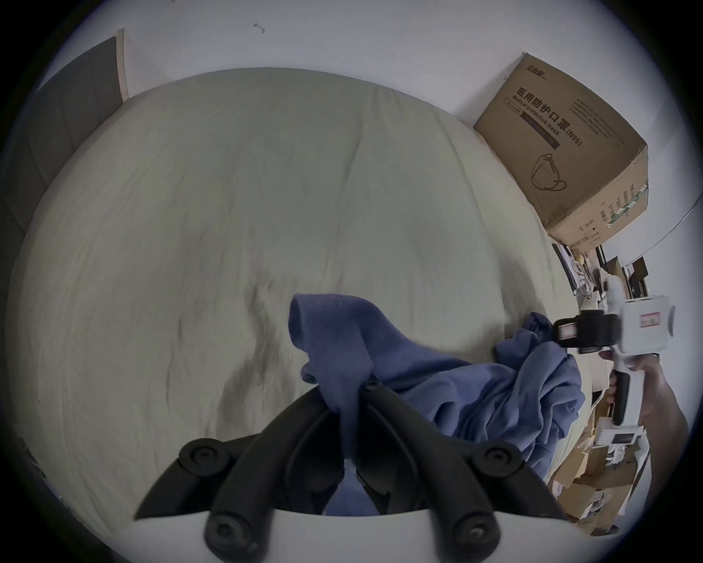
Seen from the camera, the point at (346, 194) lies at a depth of 21.1cm.
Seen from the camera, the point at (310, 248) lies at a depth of 17.3cm.
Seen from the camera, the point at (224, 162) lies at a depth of 18.6cm.
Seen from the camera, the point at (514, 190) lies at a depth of 43.9cm.
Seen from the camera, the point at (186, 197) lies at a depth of 15.7cm.
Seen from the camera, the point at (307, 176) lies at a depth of 20.7cm.
